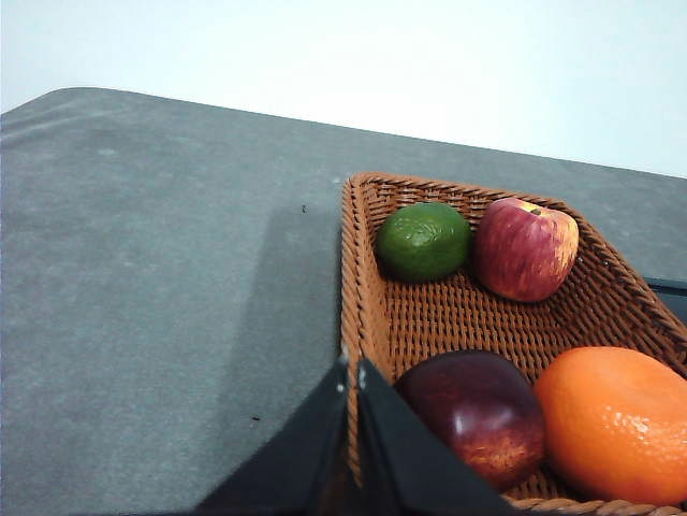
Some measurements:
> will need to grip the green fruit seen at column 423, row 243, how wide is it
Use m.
About 0.071 metres
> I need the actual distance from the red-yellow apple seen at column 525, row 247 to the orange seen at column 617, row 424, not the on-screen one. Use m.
About 0.149 metres
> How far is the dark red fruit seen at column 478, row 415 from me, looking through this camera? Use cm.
About 19.4 centimetres
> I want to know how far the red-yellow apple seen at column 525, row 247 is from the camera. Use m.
About 0.332 metres
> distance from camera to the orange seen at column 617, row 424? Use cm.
About 20.4 centimetres
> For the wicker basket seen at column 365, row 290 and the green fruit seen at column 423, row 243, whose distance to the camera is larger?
The green fruit
